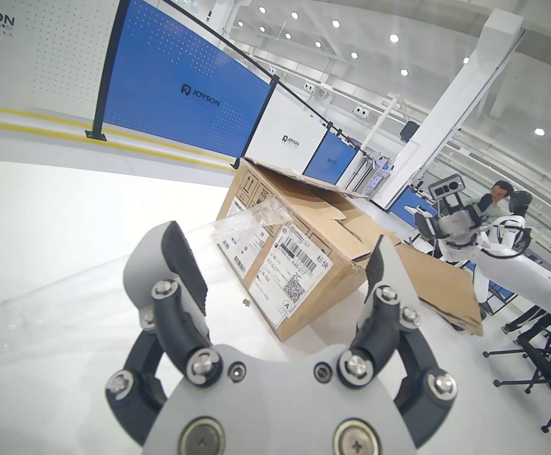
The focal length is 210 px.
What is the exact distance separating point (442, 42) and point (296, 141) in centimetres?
446.3

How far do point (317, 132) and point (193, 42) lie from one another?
7.228 ft

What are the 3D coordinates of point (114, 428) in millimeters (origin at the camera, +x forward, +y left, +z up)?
(149, 134, -162)

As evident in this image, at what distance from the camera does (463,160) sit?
577.5cm

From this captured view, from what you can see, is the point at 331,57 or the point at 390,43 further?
the point at 331,57

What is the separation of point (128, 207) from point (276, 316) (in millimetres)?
312

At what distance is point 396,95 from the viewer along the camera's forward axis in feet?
18.39

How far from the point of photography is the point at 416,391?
66mm

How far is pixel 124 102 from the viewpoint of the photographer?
1.60 meters

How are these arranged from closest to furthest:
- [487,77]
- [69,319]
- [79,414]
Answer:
[79,414], [69,319], [487,77]

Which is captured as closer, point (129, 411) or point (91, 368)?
point (129, 411)

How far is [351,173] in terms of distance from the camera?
5230 mm

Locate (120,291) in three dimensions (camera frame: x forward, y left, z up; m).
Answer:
(0.238, 0.193, -0.077)

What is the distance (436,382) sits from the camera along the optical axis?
65 mm

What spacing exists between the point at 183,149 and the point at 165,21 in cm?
102.4

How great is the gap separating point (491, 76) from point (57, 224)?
19.459 feet

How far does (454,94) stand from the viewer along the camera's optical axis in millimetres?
4153

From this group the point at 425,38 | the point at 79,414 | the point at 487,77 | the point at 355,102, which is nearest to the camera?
the point at 79,414

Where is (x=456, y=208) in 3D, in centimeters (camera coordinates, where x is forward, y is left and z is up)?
(43.8, -38.7, 4.2)

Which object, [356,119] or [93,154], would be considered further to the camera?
[356,119]

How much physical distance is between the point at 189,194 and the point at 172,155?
1.85 metres

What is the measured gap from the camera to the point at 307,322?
1.078 ft

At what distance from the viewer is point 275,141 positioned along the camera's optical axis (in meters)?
2.93
